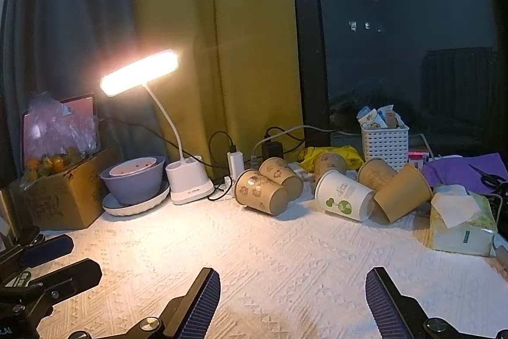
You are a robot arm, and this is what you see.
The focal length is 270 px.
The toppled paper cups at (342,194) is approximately 6.2 centimetres in width.
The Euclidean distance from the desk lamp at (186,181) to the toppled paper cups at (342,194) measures 36.3 centimetres.
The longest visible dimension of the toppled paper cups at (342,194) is 9.9 centimetres.
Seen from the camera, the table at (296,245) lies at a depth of 38.0 centimetres.
